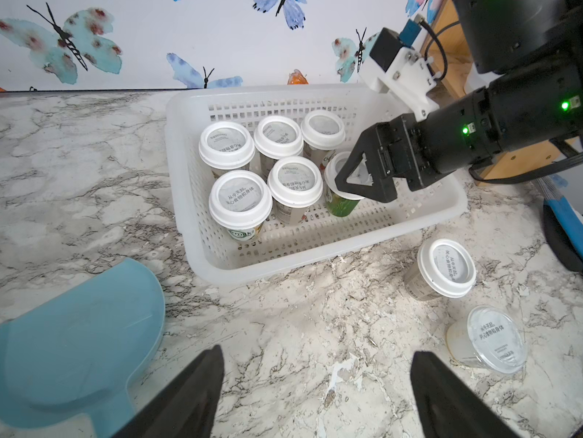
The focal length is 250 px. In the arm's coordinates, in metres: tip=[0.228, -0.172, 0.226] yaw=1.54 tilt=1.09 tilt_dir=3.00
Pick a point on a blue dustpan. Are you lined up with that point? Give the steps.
Blue dustpan: pixel (65, 357)
Going straight down, the gripper lands at: (276, 391)
Offset right in the image ≈ -0.213 m
Offset up in the image ≈ 0.024 m
Image right, in the arm's axes = (cos(yaw), sin(yaw)) = (cos(1.54), sin(1.54)) = (0.031, 1.000)
Image up, in the arm's axes = (-sin(yaw), cos(yaw)) = (-1.000, 0.031)
Move = offset right · image right + offset up · image up = -0.213 · (0.031, 1.000) + 0.024 · (-1.000, 0.031) = (-0.031, -0.212) m
Goal = tip + move = (0.228, -0.172) + (-0.031, -0.212) = (0.197, -0.384) m
Length of the move = √((-0.031)² + (-0.212)²) = 0.214 m
Lined up (within 0.02 m)? 0.214 ≥ 0.02, so no
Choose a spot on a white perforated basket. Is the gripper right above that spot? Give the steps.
White perforated basket: pixel (221, 104)
Going straight down, the gripper lands at: (276, 391)
Offset right in the image ≈ -0.112 m
Offset up in the image ≈ 0.310 m
Image right, in the arm's axes = (cos(yaw), sin(yaw)) = (cos(1.54), sin(1.54)) = (0.031, 1.000)
Image up, in the arm's axes = (-sin(yaw), cos(yaw)) = (-1.000, 0.031)
Move = offset right · image right + offset up · image up = -0.112 · (0.031, 1.000) + 0.310 · (-1.000, 0.031) = (-0.313, -0.102) m
Goal = tip + move = (0.228, -0.172) + (-0.313, -0.102) = (-0.085, -0.274) m
Length of the move = √((-0.313)² + (-0.102)²) = 0.329 m
Lined up (within 0.02 m)? 0.329 ≥ 0.02, so no
